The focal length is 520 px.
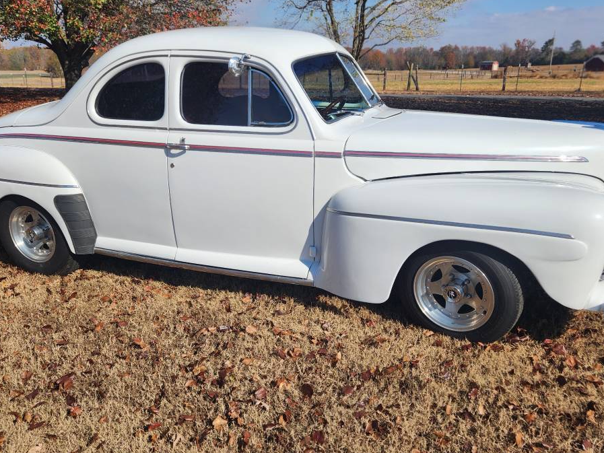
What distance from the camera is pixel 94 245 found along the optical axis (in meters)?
4.74

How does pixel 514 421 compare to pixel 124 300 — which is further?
pixel 124 300

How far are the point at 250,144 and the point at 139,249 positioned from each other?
1435 millimetres

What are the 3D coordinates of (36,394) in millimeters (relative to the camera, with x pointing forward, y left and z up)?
(3470, 1751, -1104)

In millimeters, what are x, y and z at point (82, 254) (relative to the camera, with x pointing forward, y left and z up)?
(5003, 2089, -269)

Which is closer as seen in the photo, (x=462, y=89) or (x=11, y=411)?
(x=11, y=411)

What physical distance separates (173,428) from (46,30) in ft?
47.6

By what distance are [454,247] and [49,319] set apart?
331cm

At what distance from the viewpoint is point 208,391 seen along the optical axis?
345 cm

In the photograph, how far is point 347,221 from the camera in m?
3.70

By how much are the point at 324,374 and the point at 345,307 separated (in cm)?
94

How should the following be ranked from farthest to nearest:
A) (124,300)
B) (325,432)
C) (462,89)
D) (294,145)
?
(462,89)
(124,300)
(294,145)
(325,432)

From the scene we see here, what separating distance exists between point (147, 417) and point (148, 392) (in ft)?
0.78

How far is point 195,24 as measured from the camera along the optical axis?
16.1 metres

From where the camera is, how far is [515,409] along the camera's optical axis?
3192mm

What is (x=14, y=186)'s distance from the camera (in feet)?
15.7

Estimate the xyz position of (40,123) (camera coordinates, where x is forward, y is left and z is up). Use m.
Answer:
(4.67, 2.32, 0.92)

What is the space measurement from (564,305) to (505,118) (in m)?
1.80

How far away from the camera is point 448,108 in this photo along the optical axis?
19.0 metres

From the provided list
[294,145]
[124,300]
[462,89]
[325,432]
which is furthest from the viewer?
[462,89]

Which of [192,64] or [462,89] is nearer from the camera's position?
[192,64]

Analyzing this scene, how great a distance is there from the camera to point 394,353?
12.3ft

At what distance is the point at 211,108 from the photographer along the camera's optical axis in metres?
4.15
